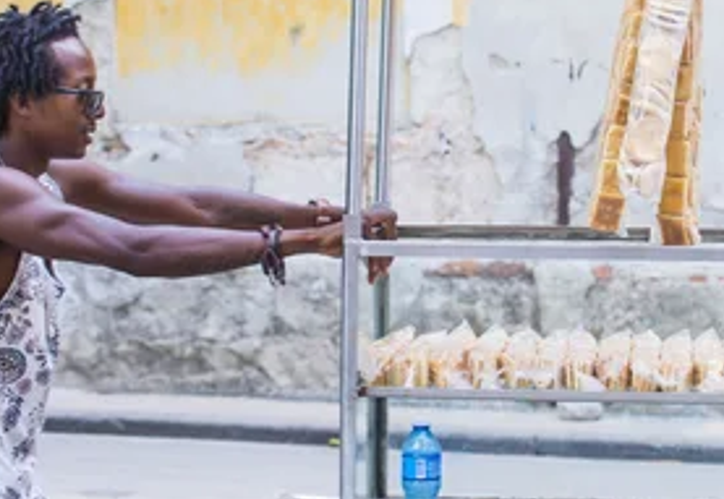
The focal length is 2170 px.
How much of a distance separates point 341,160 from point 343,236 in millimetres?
6539

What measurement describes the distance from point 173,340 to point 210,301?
27 centimetres

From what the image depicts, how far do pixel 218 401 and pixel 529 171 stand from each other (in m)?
1.90

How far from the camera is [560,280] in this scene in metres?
10.2

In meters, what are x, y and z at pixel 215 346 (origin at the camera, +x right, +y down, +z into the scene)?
(-0.72, 0.47, 10.80)

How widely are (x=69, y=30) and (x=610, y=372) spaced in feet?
4.44

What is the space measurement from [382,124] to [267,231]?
4.26 ft

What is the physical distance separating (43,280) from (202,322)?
6527 mm

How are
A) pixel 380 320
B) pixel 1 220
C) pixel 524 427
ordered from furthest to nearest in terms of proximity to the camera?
pixel 524 427
pixel 380 320
pixel 1 220

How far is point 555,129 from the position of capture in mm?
10422

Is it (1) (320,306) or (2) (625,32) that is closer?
(2) (625,32)

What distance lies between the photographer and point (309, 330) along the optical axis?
10647 mm

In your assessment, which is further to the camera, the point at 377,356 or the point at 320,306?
the point at 320,306

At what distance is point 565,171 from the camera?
410 inches

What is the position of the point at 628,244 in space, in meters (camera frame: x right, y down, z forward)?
(0.57, -0.01, 4.59)

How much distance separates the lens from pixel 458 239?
4.99 m

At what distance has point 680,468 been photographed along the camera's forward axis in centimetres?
947

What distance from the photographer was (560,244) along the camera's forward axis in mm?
4530

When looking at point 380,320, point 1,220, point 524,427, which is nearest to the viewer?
point 1,220

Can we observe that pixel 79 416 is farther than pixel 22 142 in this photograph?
Yes

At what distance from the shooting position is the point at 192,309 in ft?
35.4

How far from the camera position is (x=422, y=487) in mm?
4706

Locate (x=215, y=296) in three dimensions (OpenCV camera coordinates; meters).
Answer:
(-0.72, 0.23, 10.76)
